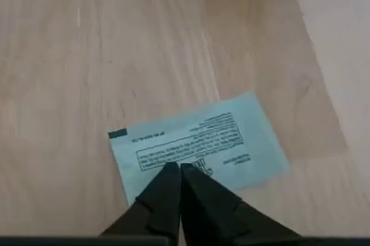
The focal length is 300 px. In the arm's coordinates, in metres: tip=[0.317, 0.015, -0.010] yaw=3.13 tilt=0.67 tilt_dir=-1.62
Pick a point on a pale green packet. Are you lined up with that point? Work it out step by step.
Pale green packet: at (197, 145)
Going straight down, the gripper lands at: (176, 175)
Error right in the image ≈ 0.009 m
Error up in the image ≈ 0.012 m
Image right, in the arm's axes = (cos(yaw), sin(yaw)) = (cos(3.13), sin(3.13)) = (-1.000, 0.012)
Image up, in the arm's axes = (-sin(yaw), cos(yaw)) = (-0.012, -1.000)
Move = error right × image right + error up × image up = 0.009 × (-1.000, 0.012) + 0.012 × (-0.012, -1.000) = (-0.009, -0.012) m
Goal = tip + move = (0.317, 0.015) + (-0.009, -0.012) = (0.308, 0.003) m
Length of the move = √((-0.009)² + (-0.012)²) = 0.015 m
Lined up (within 0.02 m)? 0.015 < 0.02, so yes
